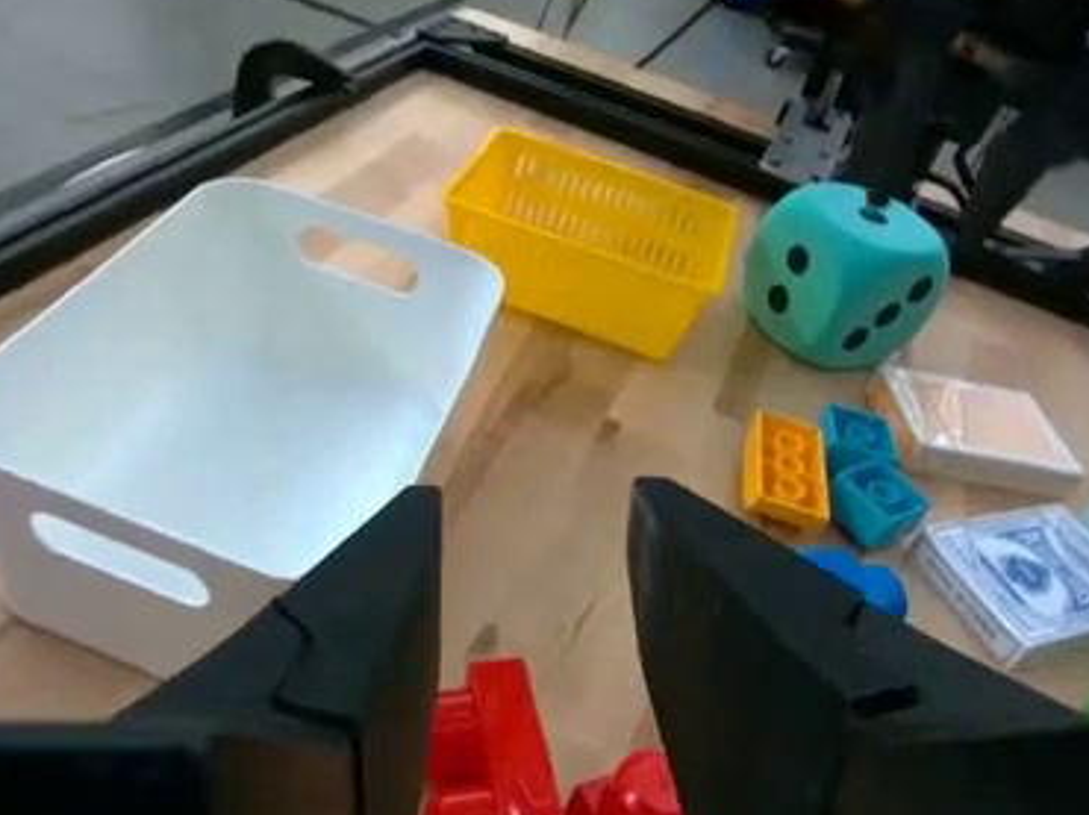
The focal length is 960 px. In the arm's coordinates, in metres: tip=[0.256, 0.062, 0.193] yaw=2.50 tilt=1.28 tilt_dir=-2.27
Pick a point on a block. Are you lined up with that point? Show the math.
Block: at (784, 457)
Spot straight below the gripper: below the picture
Offset right in the picture ≈ 0.181 m
Offset up in the picture ≈ 0.247 m
Picture right, in the arm's axes = (cos(yaw), sin(yaw)) = (cos(2.50), sin(2.50)) = (-0.801, 0.598)
Picture up, in the arm's axes = (-sin(yaw), cos(yaw)) = (-0.598, -0.801)
Move = offset right · picture right + offset up · picture up = 0.181 · (-0.801, 0.598) + 0.247 · (-0.598, -0.801) = (-0.293, -0.090) m
Target = tip + move = (0.256, 0.062) + (-0.293, -0.090) = (-0.037, -0.028) m
Distance to move = √((-0.293)² + (-0.090)²) = 0.307 m
Lined up (within 0.02 m)? 0.307 ≥ 0.02, so no
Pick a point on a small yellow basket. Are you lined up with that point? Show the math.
Small yellow basket: at (575, 254)
Spot straight below the gripper: below the picture
Offset right in the picture ≈ 0.084 m
Offset up in the picture ≈ 0.345 m
Picture right, in the arm's axes = (cos(yaw), sin(yaw)) = (cos(2.50), sin(2.50)) = (-0.801, 0.598)
Picture up, in the arm's axes = (-sin(yaw), cos(yaw)) = (-0.598, -0.801)
Move = offset right · picture right + offset up · picture up = 0.084 · (-0.801, 0.598) + 0.345 · (-0.598, -0.801) = (-0.274, -0.226) m
Target = tip + move = (0.256, 0.062) + (-0.274, -0.226) = (-0.018, -0.164) m
Distance to move = √((-0.274)² + (-0.226)²) = 0.355 m
Lined up (within 0.02 m)? 0.355 ≥ 0.02, so no
